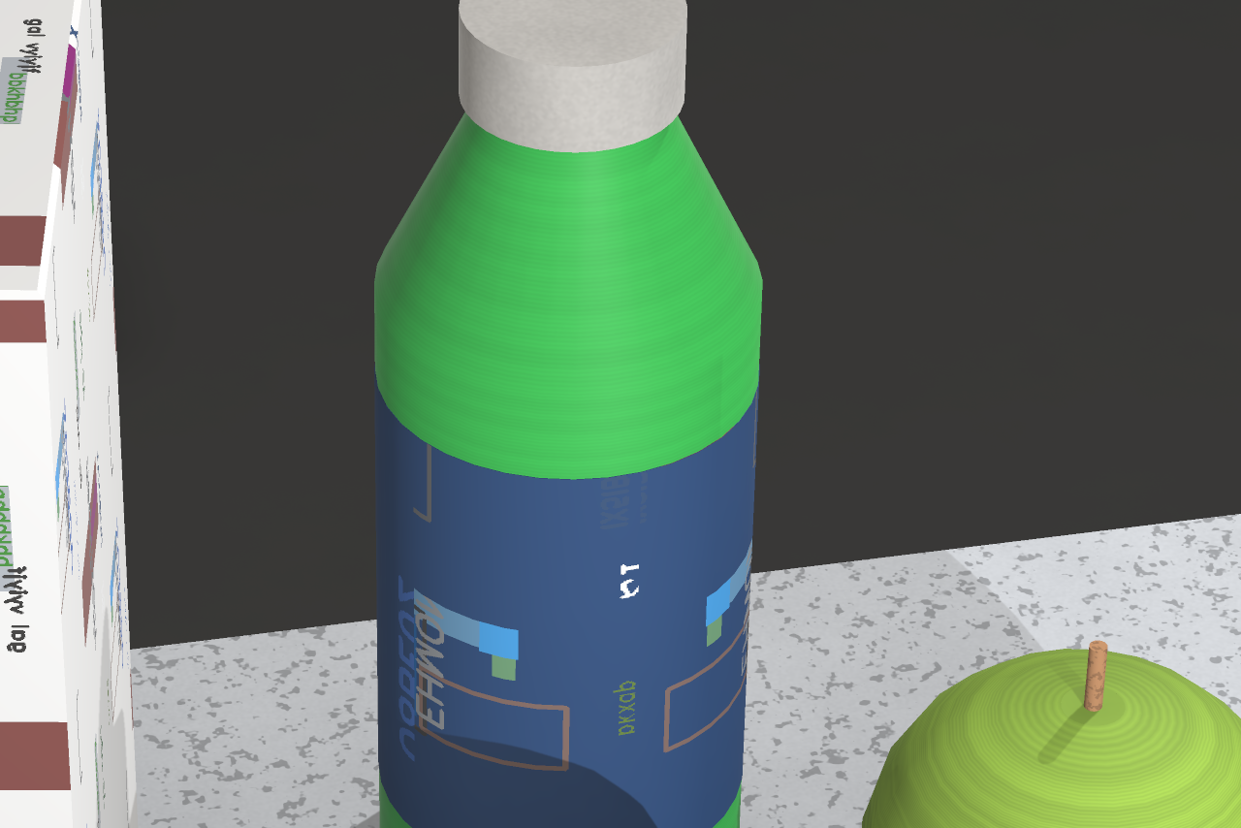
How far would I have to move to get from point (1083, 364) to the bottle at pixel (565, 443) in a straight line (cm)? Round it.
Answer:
170
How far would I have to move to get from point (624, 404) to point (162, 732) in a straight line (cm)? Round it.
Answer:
13
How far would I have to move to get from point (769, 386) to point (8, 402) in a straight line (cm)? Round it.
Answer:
177
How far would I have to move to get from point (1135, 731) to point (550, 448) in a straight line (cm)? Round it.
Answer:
9
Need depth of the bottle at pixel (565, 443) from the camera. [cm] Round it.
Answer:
68
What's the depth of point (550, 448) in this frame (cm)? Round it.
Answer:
68
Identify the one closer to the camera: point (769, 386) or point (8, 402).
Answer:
point (8, 402)
